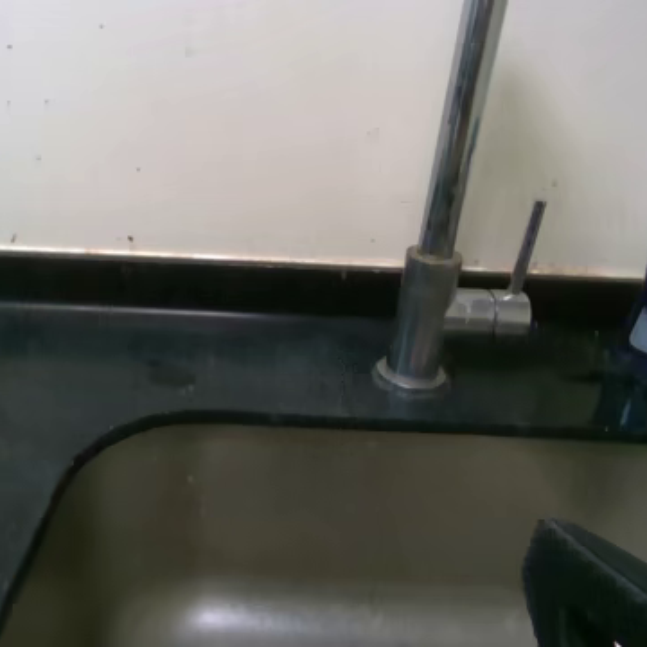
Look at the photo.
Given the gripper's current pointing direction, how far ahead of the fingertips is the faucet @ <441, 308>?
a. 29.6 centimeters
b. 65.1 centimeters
a
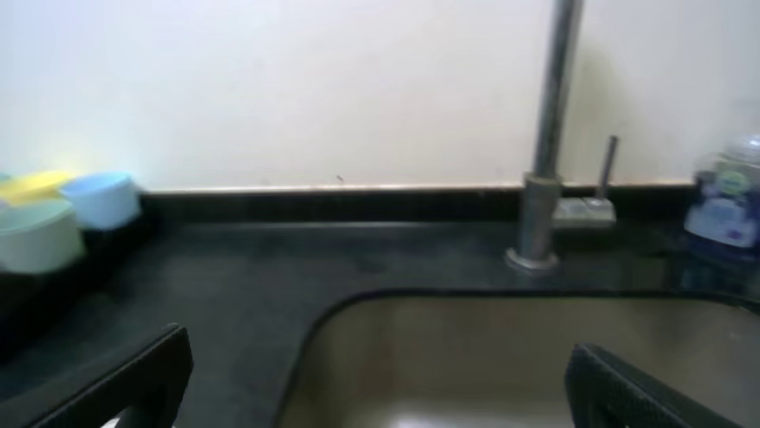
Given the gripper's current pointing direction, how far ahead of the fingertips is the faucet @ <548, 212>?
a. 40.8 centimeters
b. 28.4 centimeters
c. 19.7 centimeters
b
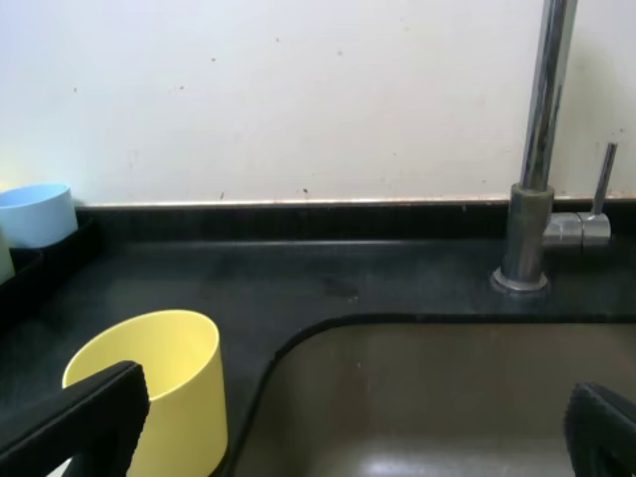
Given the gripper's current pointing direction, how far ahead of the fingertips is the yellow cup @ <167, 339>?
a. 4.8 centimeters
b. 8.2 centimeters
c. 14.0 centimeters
c
